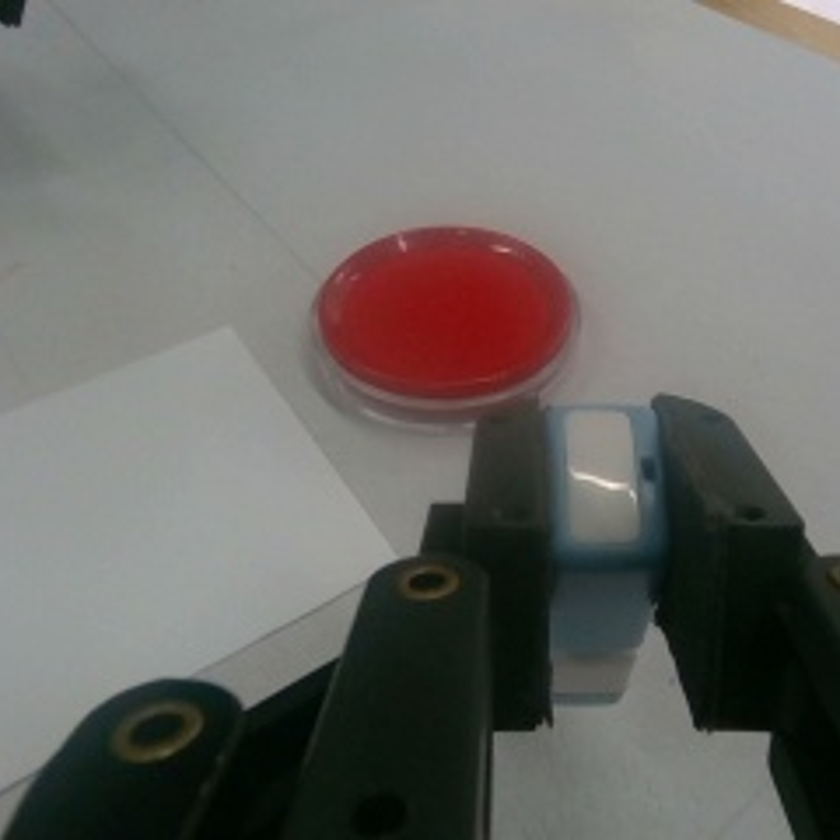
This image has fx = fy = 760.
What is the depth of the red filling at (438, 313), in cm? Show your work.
Actual span ≈ 7.5 cm
Endpoints: (316, 313), (572, 313)
Span in pixels = 572 - 316 = 256 px
Distance = focal length * actual span / span in pixels = 760 * 7.5 / 256 = 22.3 cm
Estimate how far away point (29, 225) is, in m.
0.271
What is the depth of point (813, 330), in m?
0.248
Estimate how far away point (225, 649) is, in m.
0.169
